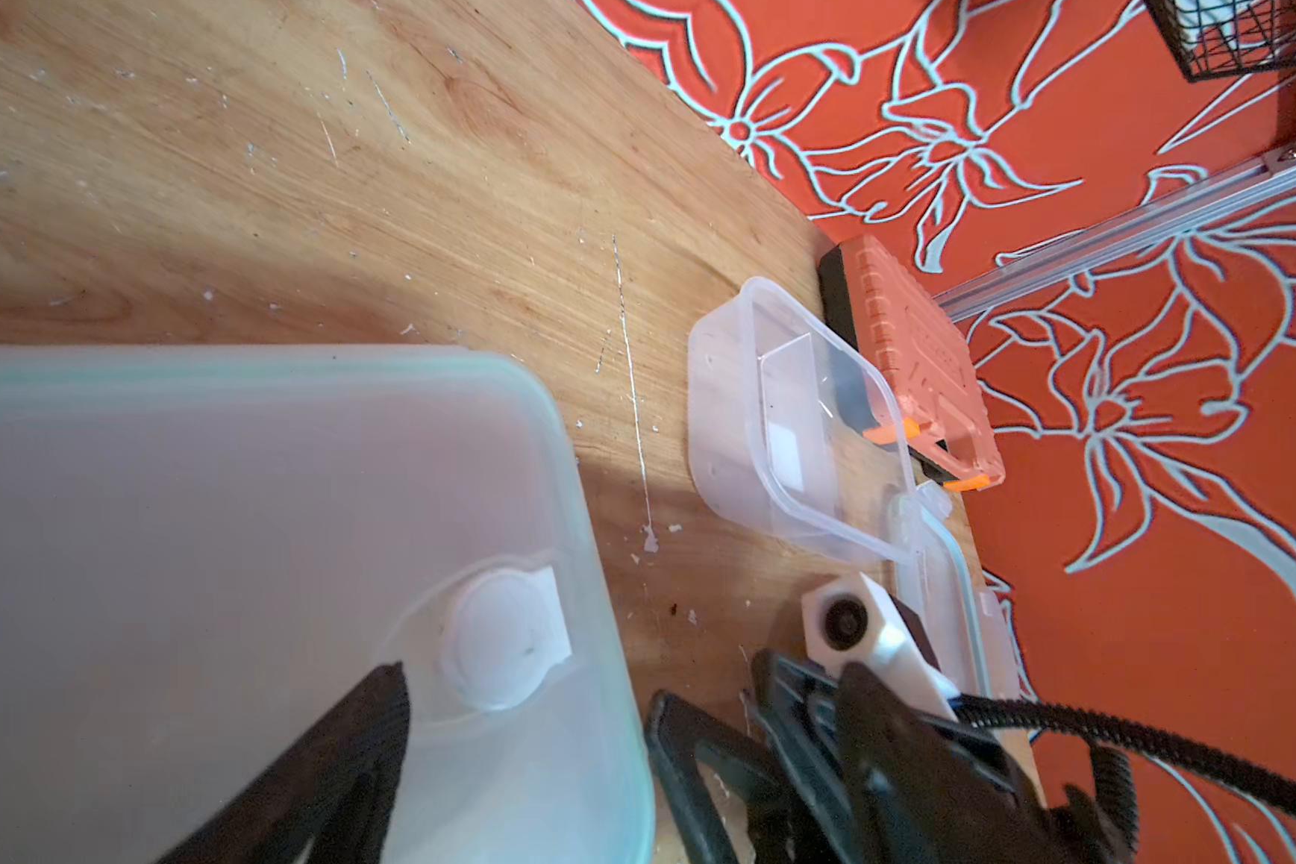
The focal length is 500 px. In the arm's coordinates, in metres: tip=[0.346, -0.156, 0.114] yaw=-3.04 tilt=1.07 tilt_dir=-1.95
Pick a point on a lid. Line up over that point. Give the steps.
Lid: pixel (179, 533)
Where the gripper would land: (410, 673)
Gap right in the image: about -0.070 m
Gap up in the image: about 0.033 m
Image right, in the arm's axes = (cos(yaw), sin(yaw)) = (cos(-3.04), sin(-3.04)) = (-0.995, -0.101)
Image up, in the arm's axes = (-sin(yaw), cos(yaw)) = (0.101, -0.995)
Move = gap right * image right + gap up * image up = -0.070 * (-0.995, -0.101) + 0.033 * (0.101, -0.995) = (0.073, -0.026) m
Goal = tip + move = (0.346, -0.156) + (0.073, -0.026) = (0.419, -0.182) m
Length of the move = sqrt(0.073^2 + (-0.026)^2) = 0.077 m
Lined up already (within 0.02 m)? 0.077 >= 0.02, so no
